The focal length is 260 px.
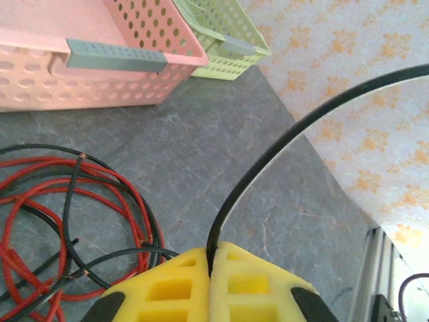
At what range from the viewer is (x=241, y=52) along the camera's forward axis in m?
0.36

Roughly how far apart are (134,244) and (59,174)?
78mm

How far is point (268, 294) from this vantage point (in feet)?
0.22

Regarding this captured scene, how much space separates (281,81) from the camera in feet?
2.12

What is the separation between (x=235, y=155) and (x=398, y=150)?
397 mm

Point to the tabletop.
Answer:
(255, 181)

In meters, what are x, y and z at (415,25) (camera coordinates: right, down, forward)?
(0.376, -0.250, 0.481)

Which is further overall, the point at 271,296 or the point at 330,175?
the point at 330,175

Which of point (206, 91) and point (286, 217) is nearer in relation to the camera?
point (286, 217)

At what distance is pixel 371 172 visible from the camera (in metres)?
0.58

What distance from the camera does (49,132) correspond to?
0.21 m

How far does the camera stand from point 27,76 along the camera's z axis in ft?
0.56

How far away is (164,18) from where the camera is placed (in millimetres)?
288

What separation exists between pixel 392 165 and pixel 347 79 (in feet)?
0.68

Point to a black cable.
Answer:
(268, 151)

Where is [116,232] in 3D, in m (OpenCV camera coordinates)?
(-0.074, 0.055, 0.206)

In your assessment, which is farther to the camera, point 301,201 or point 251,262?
point 301,201

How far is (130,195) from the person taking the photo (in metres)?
0.22

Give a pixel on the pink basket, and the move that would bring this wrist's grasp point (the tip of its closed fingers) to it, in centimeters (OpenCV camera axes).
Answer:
(41, 74), offset (-11.4, -9.3, 8.0)

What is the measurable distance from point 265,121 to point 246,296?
1.466ft
